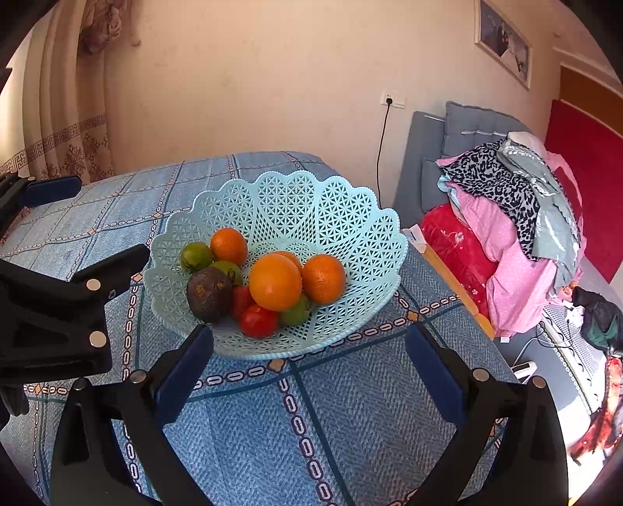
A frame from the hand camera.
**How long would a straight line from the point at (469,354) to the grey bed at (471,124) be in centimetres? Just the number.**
153.9

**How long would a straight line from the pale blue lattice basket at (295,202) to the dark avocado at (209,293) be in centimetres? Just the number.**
15.6

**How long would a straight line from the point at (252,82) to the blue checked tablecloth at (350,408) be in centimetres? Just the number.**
123.0

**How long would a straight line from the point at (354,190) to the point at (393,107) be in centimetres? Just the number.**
130.4

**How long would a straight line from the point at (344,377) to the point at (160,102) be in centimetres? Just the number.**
126.2

